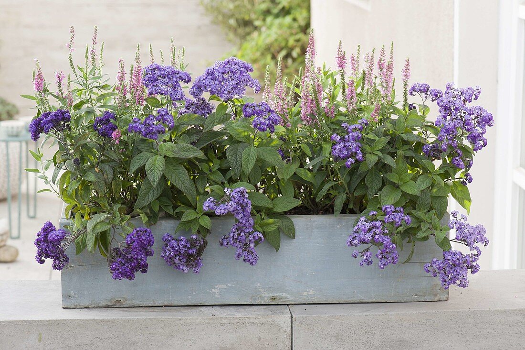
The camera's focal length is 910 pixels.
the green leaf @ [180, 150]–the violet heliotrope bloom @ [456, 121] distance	0.44 meters.
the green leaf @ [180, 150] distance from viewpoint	1.42 meters.
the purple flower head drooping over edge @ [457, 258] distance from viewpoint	1.45 meters.
